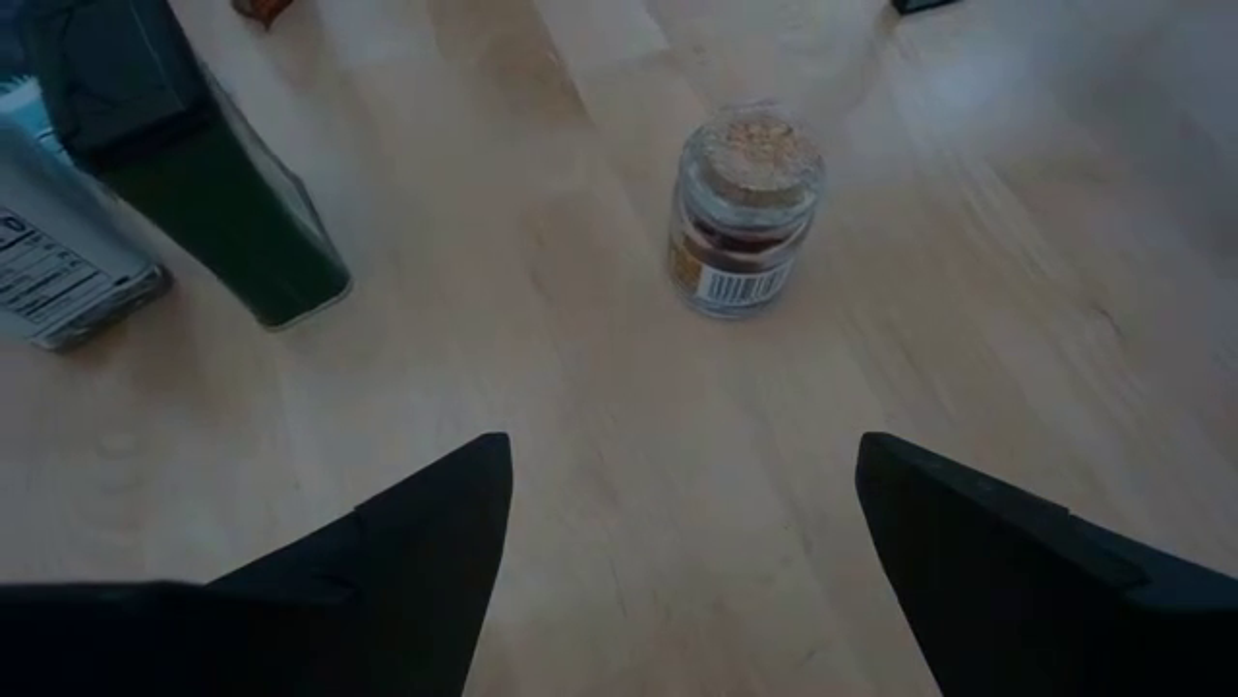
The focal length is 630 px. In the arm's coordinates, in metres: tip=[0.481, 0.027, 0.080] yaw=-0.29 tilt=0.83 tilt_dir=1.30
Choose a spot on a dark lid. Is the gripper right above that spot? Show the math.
Dark lid: at (113, 64)
Spot straight below the gripper: (667, 535)
Gap right in the image ≈ -0.124 m
Gap up in the image ≈ 0.084 m
Image right, in the arm's axes = (cos(yaw), sin(yaw)) = (cos(-0.29), sin(-0.29)) = (0.958, -0.286)
Image up, in the arm's axes = (-sin(yaw), cos(yaw)) = (0.286, 0.958)
Move = gap right · image right + gap up · image up = -0.124 · (0.958, -0.286) + 0.084 · (0.286, 0.958) = (-0.095, 0.116) m
Target = tip + move = (0.481, 0.027) + (-0.095, 0.116) = (0.386, 0.143) m
Distance to move = √((-0.095)² + 0.116²) = 0.150 m
Lined up (within 0.02 m)? 0.150 ≥ 0.02, so no
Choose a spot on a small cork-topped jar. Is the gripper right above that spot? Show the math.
Small cork-topped jar: at (749, 163)
Spot straight below the gripper: (667, 535)
Gap right in the image ≈ 0.020 m
Gap up in the image ≈ 0.080 m
Image right, in the arm's axes = (cos(yaw), sin(yaw)) = (cos(-0.29), sin(-0.29)) = (0.958, -0.286)
Image up, in the arm's axes = (-sin(yaw), cos(yaw)) = (0.286, 0.958)
Move = gap right · image right + gap up · image up = 0.020 · (0.958, -0.286) + 0.080 · (0.286, 0.958) = (0.042, 0.071) m
Target = tip + move = (0.481, 0.027) + (0.042, 0.071) = (0.523, 0.098) m
Distance to move = √(0.042² + 0.071²) = 0.082 m
Lined up (within 0.02 m)? 0.082 ≥ 0.02, so no
